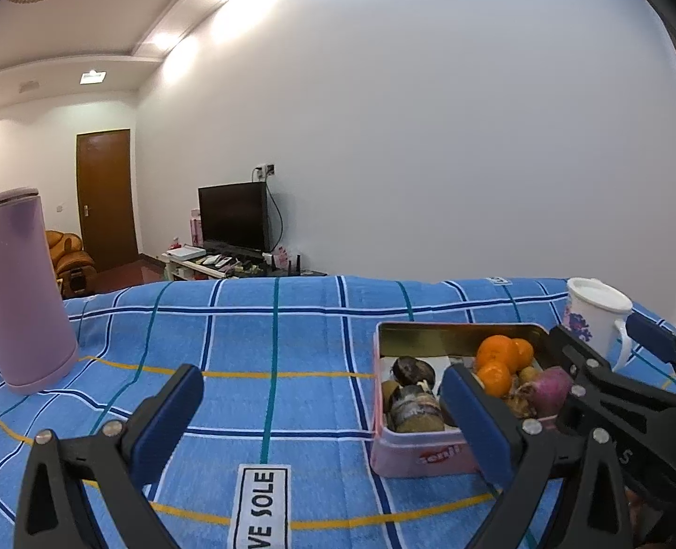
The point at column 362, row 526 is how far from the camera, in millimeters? It's about 122 mm away.
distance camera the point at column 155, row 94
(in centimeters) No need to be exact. 259 cm.
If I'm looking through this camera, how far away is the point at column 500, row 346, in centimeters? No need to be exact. About 24 cm.
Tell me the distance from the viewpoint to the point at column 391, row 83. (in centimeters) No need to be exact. I'd say 117 cm.
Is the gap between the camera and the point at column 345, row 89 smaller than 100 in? yes
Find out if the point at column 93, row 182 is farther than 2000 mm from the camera yes
